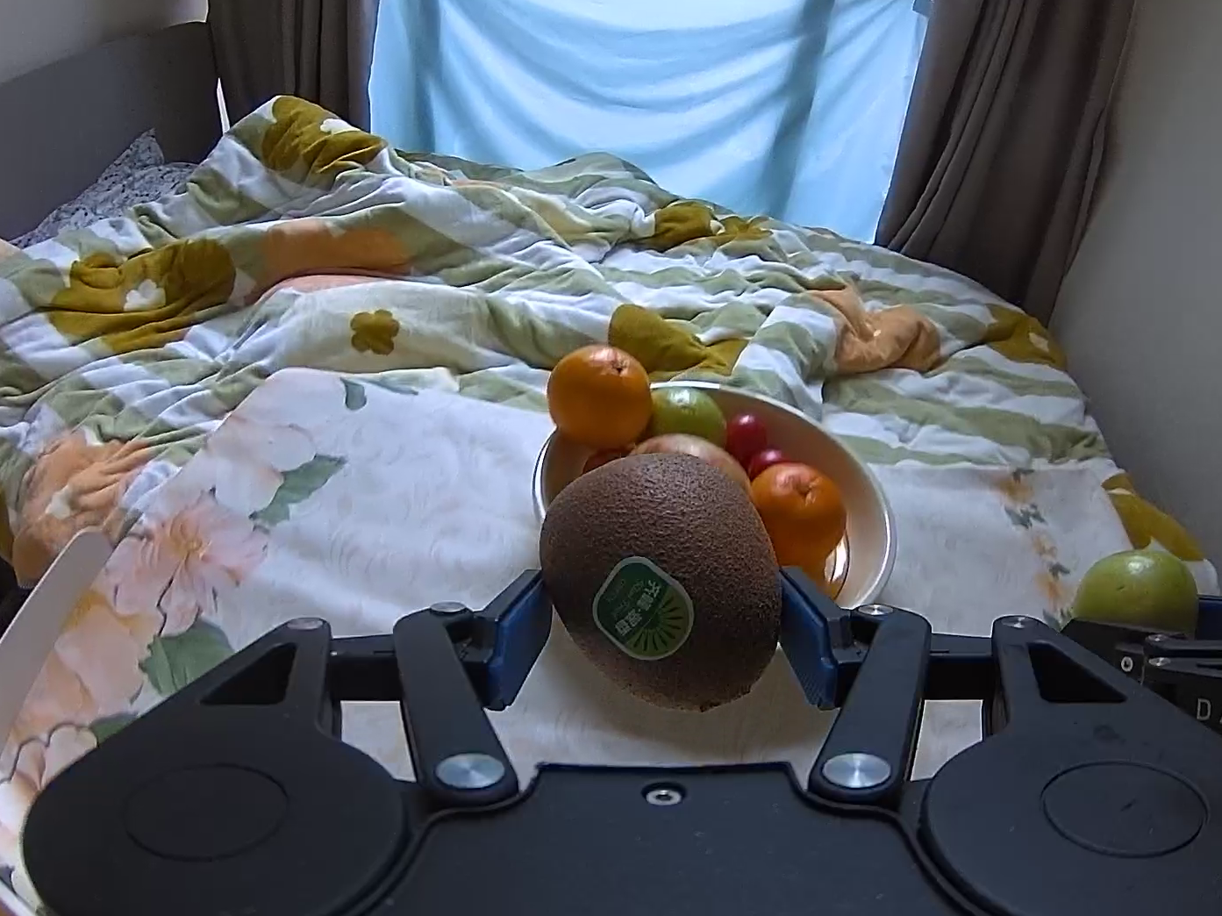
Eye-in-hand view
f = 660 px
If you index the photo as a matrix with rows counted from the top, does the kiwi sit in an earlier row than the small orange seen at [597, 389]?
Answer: no
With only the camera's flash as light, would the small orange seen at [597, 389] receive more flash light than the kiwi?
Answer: no
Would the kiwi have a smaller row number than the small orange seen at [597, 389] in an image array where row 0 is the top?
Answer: no
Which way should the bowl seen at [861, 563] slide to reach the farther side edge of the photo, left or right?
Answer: left
